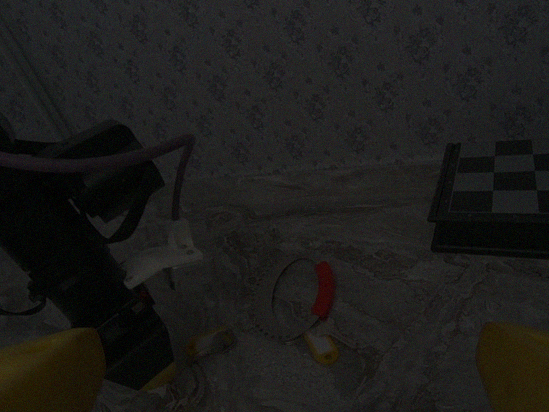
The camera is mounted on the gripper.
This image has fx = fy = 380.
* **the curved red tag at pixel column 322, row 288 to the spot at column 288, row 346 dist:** 71 mm
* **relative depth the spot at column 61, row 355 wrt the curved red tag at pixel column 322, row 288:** -319 mm
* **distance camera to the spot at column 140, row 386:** 315 mm
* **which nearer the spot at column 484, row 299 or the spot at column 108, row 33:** the spot at column 484, row 299
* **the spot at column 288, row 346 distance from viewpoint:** 361 mm
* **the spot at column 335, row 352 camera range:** 336 mm
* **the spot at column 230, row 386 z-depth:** 343 mm
